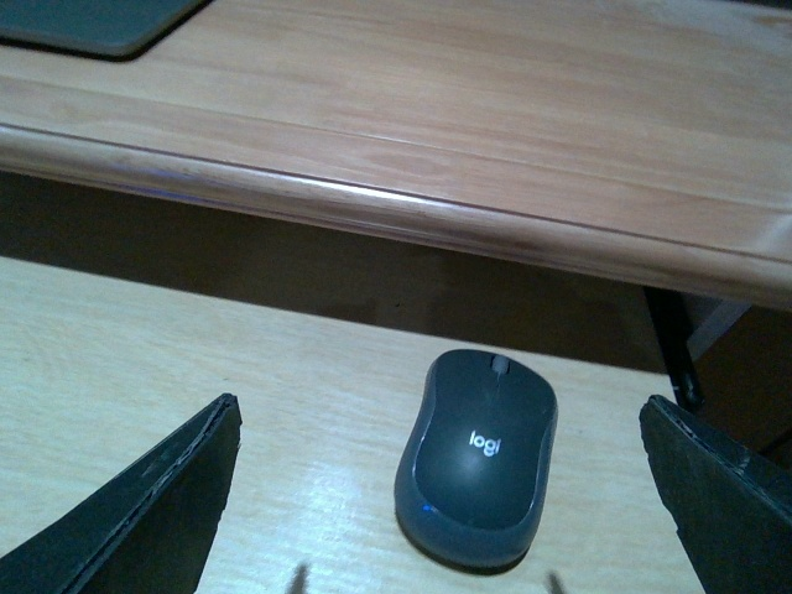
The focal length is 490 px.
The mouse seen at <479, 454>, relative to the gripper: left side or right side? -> right
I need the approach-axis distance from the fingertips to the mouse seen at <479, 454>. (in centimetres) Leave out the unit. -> 4.9
